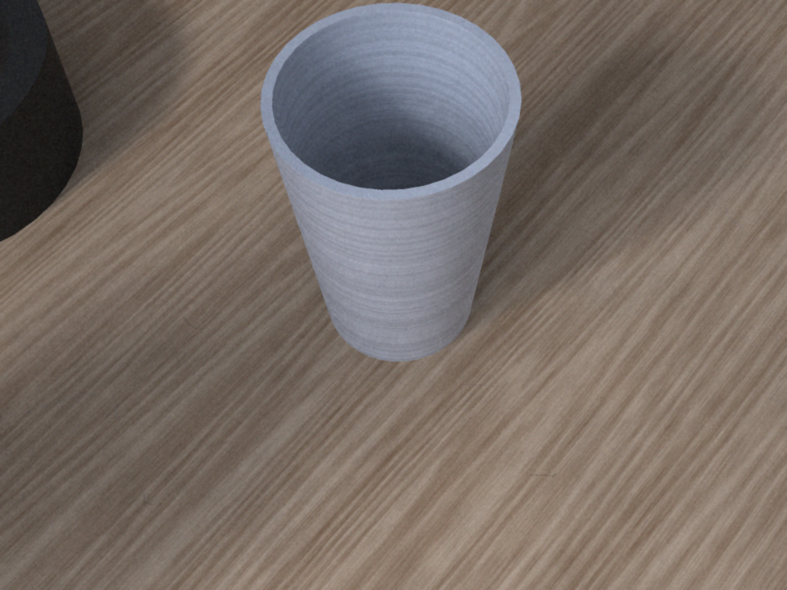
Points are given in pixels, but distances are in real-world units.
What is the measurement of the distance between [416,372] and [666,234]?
0.330 ft

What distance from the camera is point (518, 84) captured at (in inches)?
12.10

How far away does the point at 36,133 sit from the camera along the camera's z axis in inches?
15.45

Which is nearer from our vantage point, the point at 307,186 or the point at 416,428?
the point at 307,186

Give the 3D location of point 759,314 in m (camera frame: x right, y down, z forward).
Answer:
(0.120, 0.006, 0.384)

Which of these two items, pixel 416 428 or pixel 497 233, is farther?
pixel 497 233

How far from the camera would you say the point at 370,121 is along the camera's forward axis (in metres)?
0.354

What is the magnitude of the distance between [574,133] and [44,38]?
18.8cm

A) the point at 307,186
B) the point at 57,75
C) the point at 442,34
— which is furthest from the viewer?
the point at 57,75

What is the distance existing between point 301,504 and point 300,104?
119 millimetres

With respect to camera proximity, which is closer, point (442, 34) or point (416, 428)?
point (442, 34)

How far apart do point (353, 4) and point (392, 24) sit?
145mm

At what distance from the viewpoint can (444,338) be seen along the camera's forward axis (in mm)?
373

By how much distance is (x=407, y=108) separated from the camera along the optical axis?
351 millimetres

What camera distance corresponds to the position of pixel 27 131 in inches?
15.25

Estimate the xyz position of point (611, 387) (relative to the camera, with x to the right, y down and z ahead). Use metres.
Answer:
(0.069, 0.029, 0.371)

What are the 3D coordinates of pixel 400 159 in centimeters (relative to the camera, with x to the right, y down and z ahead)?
(0.2, -4.3, 36.8)

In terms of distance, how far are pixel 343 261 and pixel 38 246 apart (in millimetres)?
137

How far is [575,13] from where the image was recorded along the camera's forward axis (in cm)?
45.9

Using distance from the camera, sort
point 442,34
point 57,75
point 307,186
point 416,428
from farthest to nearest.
point 57,75 → point 416,428 → point 442,34 → point 307,186

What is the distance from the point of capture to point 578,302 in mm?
388

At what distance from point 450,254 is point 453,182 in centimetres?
3.6

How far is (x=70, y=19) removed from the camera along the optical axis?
0.466 m
